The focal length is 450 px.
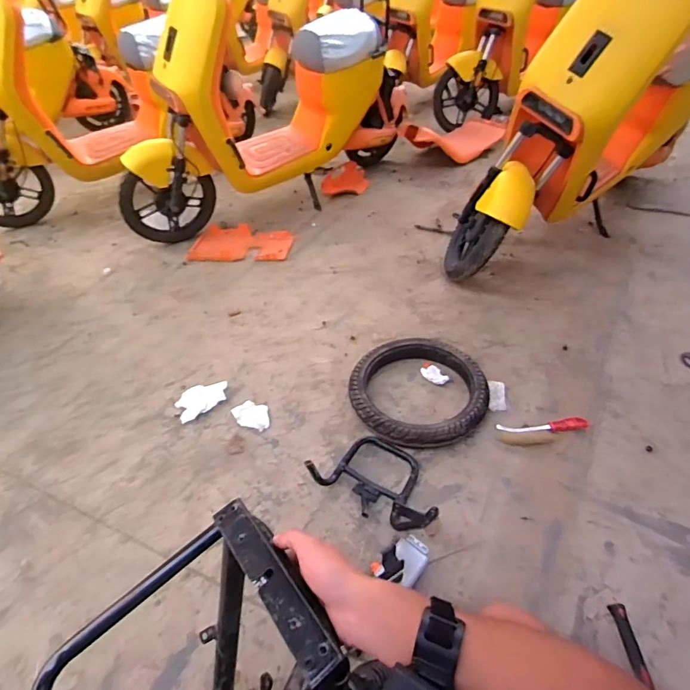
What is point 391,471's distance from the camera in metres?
1.045

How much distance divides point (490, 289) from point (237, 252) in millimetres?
972

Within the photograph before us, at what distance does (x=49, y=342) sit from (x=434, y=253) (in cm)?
133.8

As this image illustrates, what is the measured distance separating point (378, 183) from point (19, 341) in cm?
160.6

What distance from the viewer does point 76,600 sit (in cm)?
86.2

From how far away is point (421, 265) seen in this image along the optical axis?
160.0 cm

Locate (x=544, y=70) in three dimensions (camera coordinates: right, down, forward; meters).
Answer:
(0.536, -0.737, 1.201)

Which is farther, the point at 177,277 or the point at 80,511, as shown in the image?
the point at 177,277

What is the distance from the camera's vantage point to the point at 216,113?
1493 mm

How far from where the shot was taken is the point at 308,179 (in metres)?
1.965

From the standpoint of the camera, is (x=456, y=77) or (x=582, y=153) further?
(x=456, y=77)

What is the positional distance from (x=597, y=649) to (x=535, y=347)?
749 mm

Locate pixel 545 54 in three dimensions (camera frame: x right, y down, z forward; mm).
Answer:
(536, -777, 1197)

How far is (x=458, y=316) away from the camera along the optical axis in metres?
1.438

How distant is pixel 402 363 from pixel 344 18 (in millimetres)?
1346

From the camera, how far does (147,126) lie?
211.0cm

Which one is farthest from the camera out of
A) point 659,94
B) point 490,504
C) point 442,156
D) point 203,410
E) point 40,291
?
point 442,156

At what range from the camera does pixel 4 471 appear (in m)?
1.088

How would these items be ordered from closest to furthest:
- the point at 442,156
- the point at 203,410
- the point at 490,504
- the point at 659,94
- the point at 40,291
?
the point at 490,504 → the point at 203,410 → the point at 659,94 → the point at 40,291 → the point at 442,156

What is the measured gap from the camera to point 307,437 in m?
1.141

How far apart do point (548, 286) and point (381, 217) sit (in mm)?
752

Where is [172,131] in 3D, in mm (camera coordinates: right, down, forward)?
(-610, -753, 1578)
